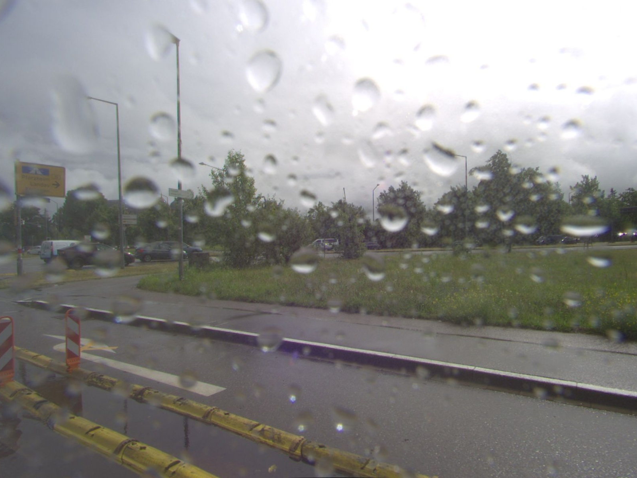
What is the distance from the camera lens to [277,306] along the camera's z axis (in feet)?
28.7

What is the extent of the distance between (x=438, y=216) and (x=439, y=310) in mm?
74741

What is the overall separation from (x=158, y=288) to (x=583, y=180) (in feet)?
274

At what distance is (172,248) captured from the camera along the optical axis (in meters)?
35.1

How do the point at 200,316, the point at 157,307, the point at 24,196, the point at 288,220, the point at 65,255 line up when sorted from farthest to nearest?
the point at 65,255 → the point at 288,220 → the point at 24,196 → the point at 157,307 → the point at 200,316

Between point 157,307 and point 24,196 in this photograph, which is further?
point 24,196

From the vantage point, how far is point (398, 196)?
62.2m

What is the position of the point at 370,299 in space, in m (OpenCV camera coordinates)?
(1.14, 1.26, 8.37)

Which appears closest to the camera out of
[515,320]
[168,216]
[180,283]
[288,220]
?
[515,320]

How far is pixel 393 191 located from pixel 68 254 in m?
47.5

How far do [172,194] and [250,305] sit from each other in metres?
5.98

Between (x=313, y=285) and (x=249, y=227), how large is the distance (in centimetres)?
991

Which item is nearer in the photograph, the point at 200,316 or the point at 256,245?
the point at 200,316

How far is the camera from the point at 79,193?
1526 cm

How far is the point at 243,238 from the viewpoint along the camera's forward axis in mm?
20005

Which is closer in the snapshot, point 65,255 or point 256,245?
point 256,245

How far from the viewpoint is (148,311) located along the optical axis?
28.5 ft

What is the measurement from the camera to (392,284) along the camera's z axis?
406 inches

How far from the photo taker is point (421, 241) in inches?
2823

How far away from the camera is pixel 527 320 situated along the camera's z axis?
6157mm

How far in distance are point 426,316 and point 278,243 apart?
536 inches

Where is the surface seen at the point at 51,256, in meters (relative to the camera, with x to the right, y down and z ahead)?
(-21.33, 1.38, 32.30)

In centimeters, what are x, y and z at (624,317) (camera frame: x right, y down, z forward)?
(431, 106, 529)
